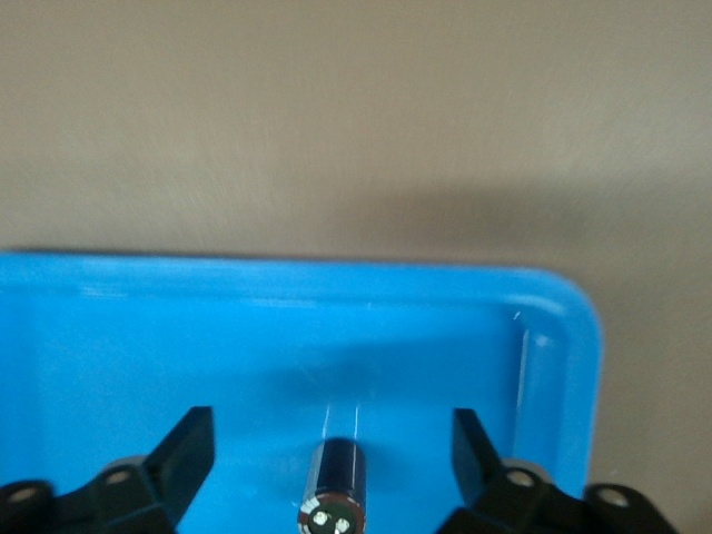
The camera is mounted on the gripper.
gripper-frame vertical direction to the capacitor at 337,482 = down
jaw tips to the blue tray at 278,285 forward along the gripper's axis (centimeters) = 3
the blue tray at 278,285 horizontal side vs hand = left
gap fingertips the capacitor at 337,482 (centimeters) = 4
